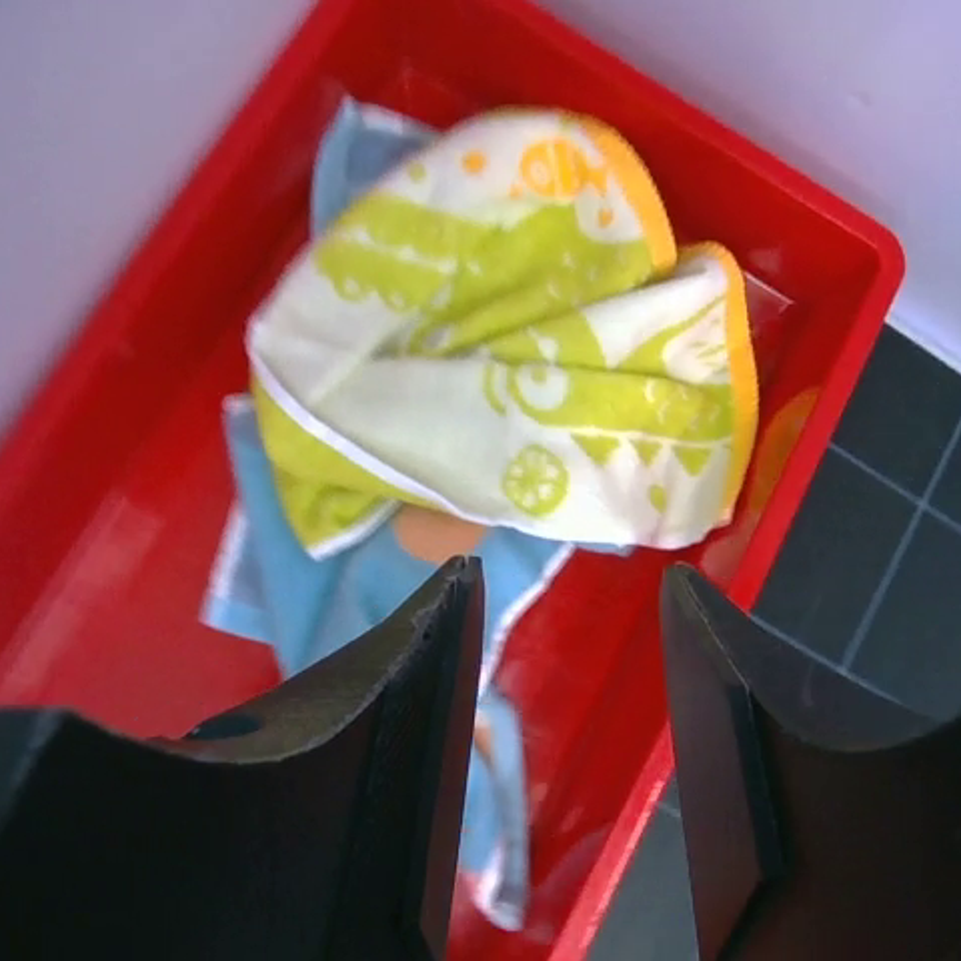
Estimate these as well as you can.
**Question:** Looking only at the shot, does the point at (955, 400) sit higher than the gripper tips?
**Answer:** yes

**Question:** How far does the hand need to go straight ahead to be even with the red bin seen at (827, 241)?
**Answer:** 0.259 metres

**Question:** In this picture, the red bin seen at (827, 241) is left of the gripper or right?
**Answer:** right

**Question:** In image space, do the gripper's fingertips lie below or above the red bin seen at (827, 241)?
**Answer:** below

